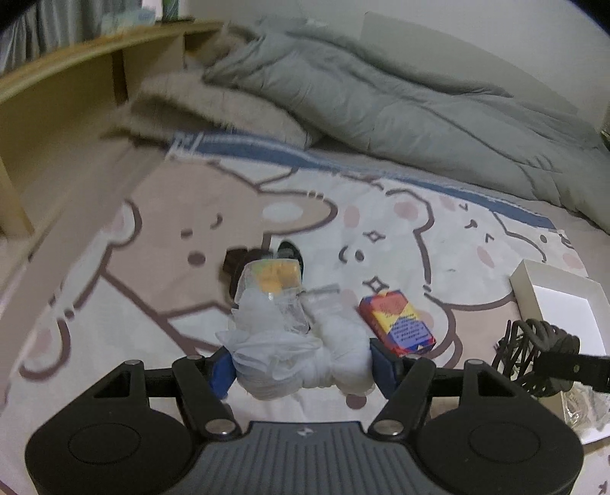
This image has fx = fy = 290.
How far apart are pixel (142, 279) and pixel (310, 275) in real space, point to point?
Answer:
222 millimetres
Which has more distance from the camera: pixel (391, 324) or pixel (302, 356)?
Answer:
Pixel (391, 324)
Using depth, how far is pixel (160, 229) from pixel (391, 324)?
Answer:
343 millimetres
